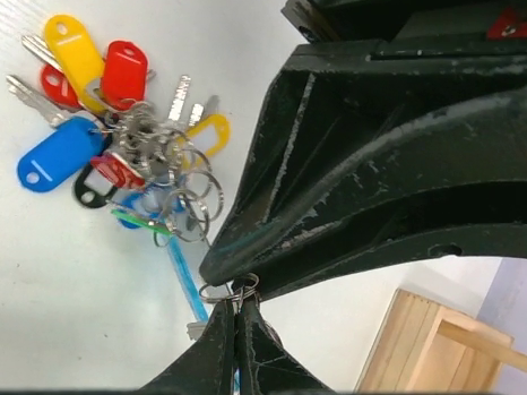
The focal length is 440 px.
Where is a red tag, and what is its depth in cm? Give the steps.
Position in the image: (127, 63)
Opposite edges: (119, 109), (129, 42)
Apparent size = sqrt((129 - 119)^2 + (109 - 42)^2) = 68 px
Actual size: about 3.5 cm
Depth = focal length * actual size / apparent size = 440 * 3.5 / 68 = 22.6 cm
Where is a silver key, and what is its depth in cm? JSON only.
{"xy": [32, 97], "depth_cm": 22.0}
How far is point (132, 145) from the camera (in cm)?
24.0
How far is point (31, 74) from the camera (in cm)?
21.8
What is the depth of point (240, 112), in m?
0.295
